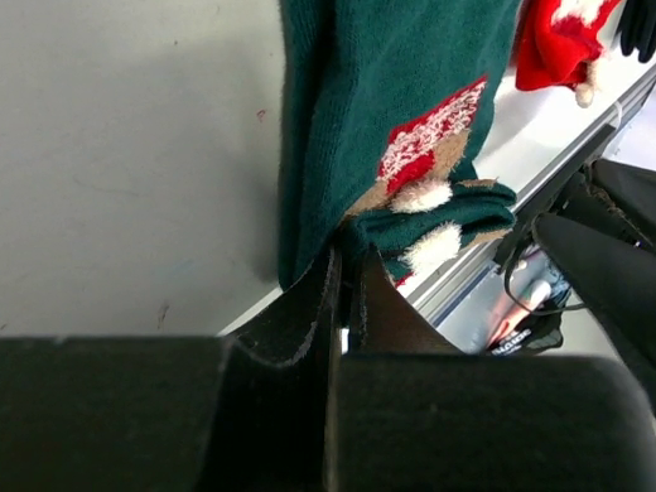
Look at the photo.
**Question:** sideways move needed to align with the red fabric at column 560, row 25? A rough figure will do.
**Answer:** 0.07 m right

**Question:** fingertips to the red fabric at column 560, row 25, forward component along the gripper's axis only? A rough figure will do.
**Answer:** approximately 0.08 m

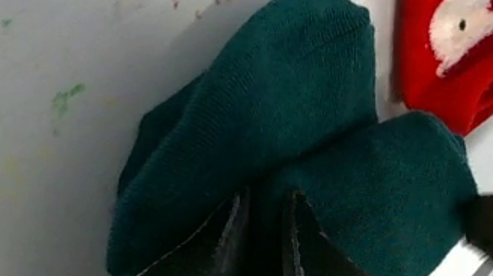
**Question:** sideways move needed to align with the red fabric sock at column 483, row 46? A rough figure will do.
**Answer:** 0.07 m right

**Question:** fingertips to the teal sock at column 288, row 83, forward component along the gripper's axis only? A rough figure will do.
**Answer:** approximately 0.02 m

